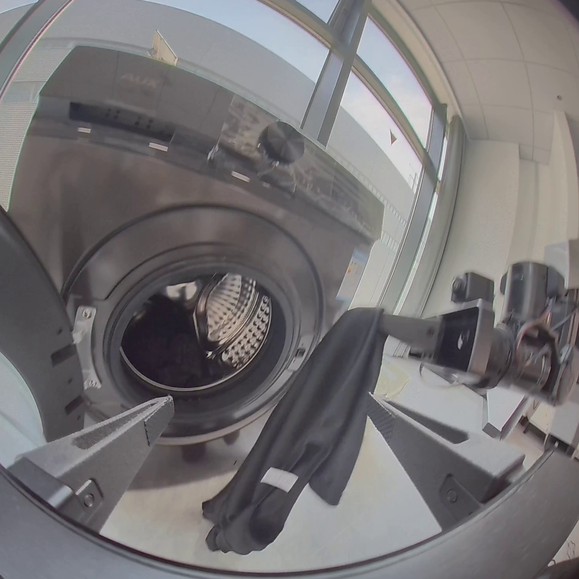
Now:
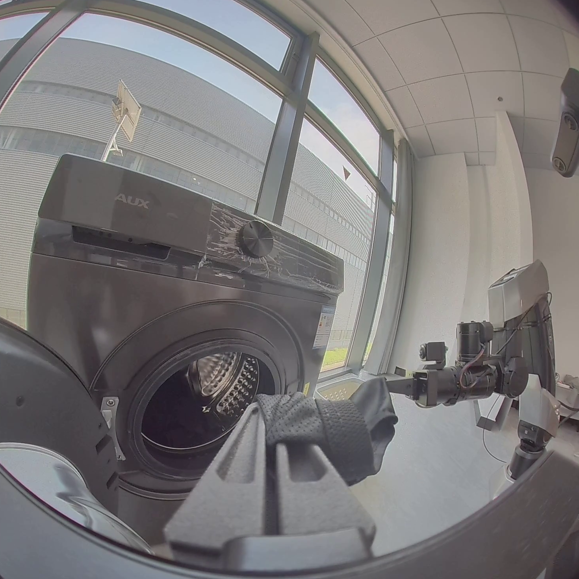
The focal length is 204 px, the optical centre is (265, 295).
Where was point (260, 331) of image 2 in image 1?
[277, 259]
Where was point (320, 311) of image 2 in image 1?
[351, 254]
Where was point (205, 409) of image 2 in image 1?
[209, 355]
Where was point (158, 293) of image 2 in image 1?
[155, 181]
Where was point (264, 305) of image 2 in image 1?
[285, 225]
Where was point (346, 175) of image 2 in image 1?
[392, 140]
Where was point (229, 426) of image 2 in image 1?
[230, 375]
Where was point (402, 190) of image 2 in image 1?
[450, 170]
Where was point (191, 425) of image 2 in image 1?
[188, 366]
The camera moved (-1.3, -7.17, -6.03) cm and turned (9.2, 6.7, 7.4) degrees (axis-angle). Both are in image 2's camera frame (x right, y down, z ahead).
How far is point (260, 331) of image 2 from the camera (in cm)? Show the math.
Same point in image 1: (277, 259)
Lens distortion: small
Corrected for the turn = (277, 259) rotated by (-9.2, -6.7, -7.4) degrees = (251, 292)
Disparity in y = 292 - 331 = -39 px
Pixels from centre = 292 - 295 = -3 px
Depth = (focal length * move down - pixels from centre * move ahead) / disparity = (204 * (-7.17) - (-3) * (-6.03)) / (-39) = (-1462.68 - 18.09) / (-39) = -1480.77 / (-39) = 38.0 cm
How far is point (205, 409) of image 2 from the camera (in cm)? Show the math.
Same point in image 1: (209, 355)
Lens distortion: too large to triangulate
Depth ~ 49.6 cm
